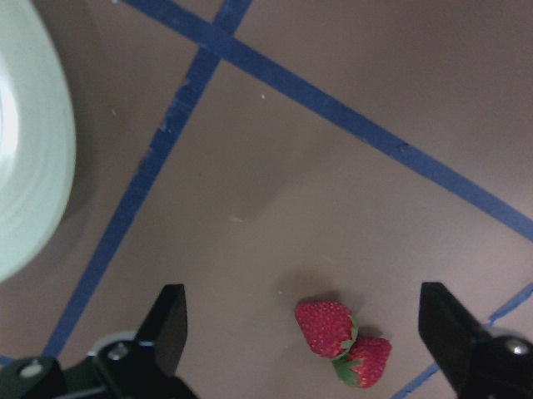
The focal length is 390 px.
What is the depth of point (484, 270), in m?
0.233
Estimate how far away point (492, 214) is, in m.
0.212
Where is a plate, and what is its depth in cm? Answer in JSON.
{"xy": [37, 135], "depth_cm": 15.9}
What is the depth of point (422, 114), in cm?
18.0
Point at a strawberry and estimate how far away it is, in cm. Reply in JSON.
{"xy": [328, 324], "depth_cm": 21.6}
